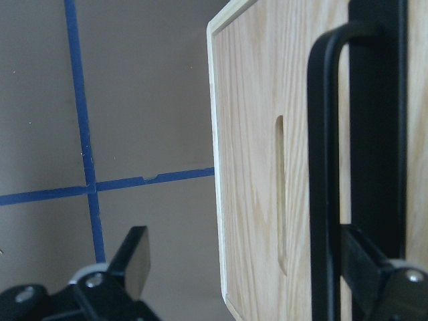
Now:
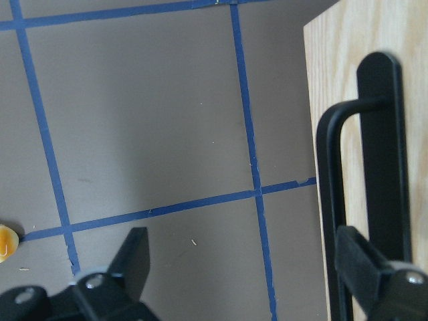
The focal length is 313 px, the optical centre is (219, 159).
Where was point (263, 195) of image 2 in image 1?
[98, 192]
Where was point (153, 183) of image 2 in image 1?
out of view
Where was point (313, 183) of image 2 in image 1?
[163, 181]
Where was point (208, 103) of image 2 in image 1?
[25, 73]
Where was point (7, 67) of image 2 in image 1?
out of view
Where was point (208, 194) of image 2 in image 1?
[22, 189]
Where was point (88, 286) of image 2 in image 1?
on the gripper
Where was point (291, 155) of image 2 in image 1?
[136, 146]
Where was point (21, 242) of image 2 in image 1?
out of view
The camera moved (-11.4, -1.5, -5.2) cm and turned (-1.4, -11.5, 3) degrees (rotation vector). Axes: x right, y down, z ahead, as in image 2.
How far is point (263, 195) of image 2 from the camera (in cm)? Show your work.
Match in image 1: (98, 192)
Lens distortion: small
Corrected for the turn = (98, 192) rotated by (1.4, 11.5, -3) degrees = (168, 187)
Shift in x = 168 - 263 = -95 px
Pixels from centre = 168 - 219 = -51 px
Depth = (focal length × move right - pixels from centre × move ahead) / shift = (313 × (-11.4) - (-51) × (-5.2)) / (-95) = (-3568.2 - 265.2) / (-95) = -3833.4 / (-95) = 40.4 cm
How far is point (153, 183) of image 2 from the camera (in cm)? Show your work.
Match in image 1: out of view, so can't triangulate
Depth ≈ 38.2 cm
